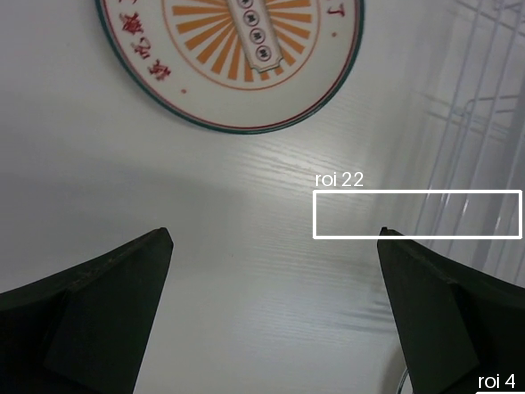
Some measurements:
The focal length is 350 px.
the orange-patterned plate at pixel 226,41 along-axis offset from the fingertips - 18.3 centimetres
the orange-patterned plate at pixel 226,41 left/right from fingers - Left 4.0 centimetres
